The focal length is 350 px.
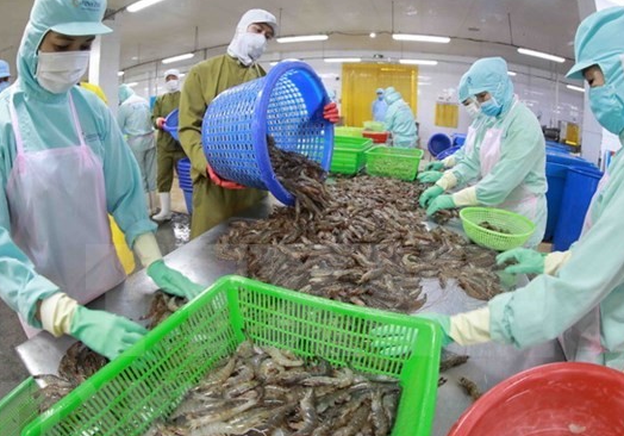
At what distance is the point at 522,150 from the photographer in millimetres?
3172

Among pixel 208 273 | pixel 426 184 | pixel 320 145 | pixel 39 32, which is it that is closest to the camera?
pixel 39 32

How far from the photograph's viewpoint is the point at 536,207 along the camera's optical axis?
355 cm

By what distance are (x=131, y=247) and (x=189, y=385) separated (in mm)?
1116

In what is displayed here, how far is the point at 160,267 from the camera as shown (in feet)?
6.46

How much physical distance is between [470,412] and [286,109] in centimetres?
271

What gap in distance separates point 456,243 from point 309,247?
115 cm

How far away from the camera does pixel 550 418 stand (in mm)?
1005

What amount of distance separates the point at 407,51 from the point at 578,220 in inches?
385

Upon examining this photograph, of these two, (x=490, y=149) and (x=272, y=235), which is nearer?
(x=272, y=235)

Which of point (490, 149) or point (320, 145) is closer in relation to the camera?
point (320, 145)

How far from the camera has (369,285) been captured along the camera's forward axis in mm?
2062

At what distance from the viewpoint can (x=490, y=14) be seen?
8314 millimetres

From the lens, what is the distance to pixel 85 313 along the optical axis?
1473 millimetres

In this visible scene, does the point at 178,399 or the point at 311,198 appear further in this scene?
the point at 311,198

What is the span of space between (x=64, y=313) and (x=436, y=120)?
16.7 metres

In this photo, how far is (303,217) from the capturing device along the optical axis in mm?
2785

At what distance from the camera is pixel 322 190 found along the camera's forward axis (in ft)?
9.61

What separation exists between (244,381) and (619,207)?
1532mm

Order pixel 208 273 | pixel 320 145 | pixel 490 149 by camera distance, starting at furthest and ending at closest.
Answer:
1. pixel 490 149
2. pixel 320 145
3. pixel 208 273

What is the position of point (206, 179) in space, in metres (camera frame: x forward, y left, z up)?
(3.31, 0.98, 0.37)

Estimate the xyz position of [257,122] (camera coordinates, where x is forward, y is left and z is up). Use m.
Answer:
(2.08, 0.32, 0.57)

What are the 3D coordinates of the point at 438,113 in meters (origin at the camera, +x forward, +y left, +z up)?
(15.75, -5.79, 4.76)
